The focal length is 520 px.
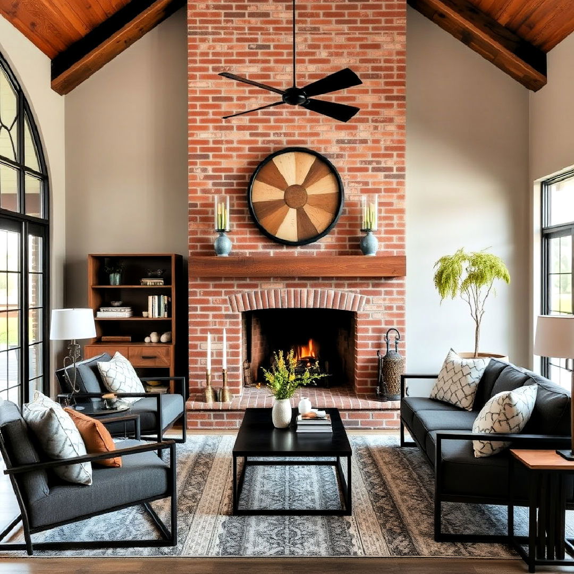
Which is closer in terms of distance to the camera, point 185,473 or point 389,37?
point 185,473

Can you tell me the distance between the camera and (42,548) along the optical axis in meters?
2.81

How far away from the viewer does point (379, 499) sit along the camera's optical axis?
11.4ft

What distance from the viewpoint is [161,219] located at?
5.73 meters

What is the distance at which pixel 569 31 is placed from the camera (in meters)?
4.56

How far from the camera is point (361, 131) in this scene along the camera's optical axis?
5.23 m

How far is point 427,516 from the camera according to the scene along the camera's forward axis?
3.21m

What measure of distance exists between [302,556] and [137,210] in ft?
13.5

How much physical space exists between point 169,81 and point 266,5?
133 centimetres

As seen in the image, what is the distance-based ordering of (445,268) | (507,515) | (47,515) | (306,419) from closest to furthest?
1. (47,515)
2. (507,515)
3. (306,419)
4. (445,268)

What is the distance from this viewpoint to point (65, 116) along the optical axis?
571cm

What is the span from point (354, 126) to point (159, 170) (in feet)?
7.11

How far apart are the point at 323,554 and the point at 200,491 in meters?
1.15

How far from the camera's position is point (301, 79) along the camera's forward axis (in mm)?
5211

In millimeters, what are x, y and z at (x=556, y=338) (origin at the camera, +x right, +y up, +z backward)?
(1417, -273, -2734)

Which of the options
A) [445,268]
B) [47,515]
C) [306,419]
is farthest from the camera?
[445,268]

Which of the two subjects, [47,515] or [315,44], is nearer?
[47,515]

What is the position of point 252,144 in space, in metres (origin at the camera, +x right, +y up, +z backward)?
(-0.35, 1.45, -5.27)

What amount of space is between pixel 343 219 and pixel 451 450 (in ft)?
9.09

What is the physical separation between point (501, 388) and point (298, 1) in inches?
163

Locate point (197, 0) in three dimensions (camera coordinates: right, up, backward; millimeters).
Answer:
(-889, 2857, -5184)

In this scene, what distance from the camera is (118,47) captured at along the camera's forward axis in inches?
218

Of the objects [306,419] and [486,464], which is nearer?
[486,464]
